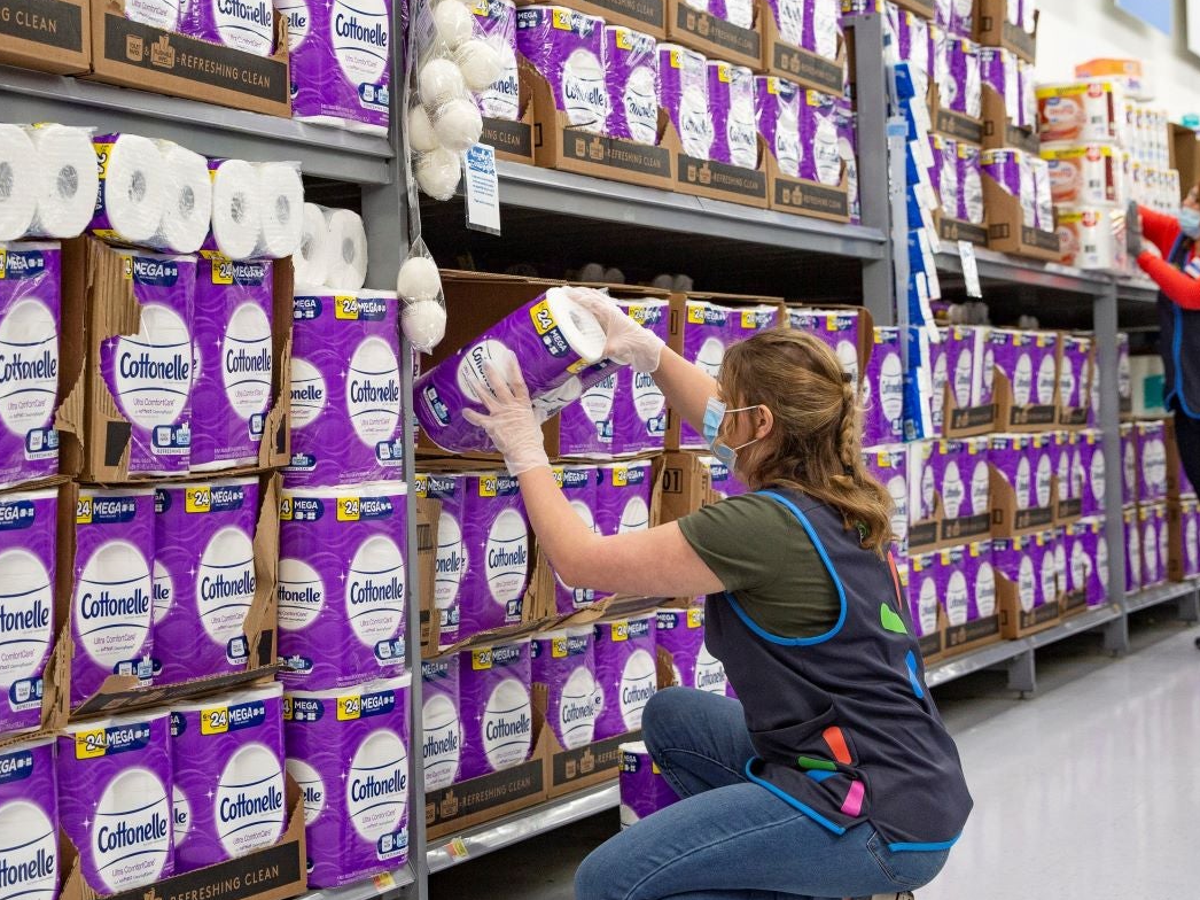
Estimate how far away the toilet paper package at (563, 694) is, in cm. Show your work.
Endpoints: (560, 628), (575, 749)
Physical size: about 22.9 cm
Size in pixels = sqrt((575 - 560)^2 + (749 - 628)^2) = 122 px
Focal length: about 1730 px
Distance from the camera = focal length * physical size / size in pixels = 1730 * 22.9 / 122 = 324.7 cm
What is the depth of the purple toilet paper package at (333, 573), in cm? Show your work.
Endpoints: (342, 486), (341, 687)
Physical size: about 30.0 cm
Size in pixels = sqrt((342 - 341)^2 + (687 - 486)^2) = 201 px
Distance from the camera = focal length * physical size / size in pixels = 1730 * 30.0 / 201 = 258.2 cm
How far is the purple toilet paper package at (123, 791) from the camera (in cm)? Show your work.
Endpoints: (112, 716), (118, 892)
Physical size: about 22.7 cm
Size in pixels = sqrt((118 - 112)^2 + (892 - 716)^2) = 176 px
Distance from the camera = focal length * physical size / size in pixels = 1730 * 22.7 / 176 = 223.1 cm
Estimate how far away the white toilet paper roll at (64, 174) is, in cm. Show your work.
Endpoints: (63, 124), (64, 239)
Physical size: about 13.9 cm
Size in pixels = sqrt((64 - 63)^2 + (239 - 124)^2) = 115 px
Distance from the camera = focal length * physical size / size in pixels = 1730 * 13.9 / 115 = 209.1 cm
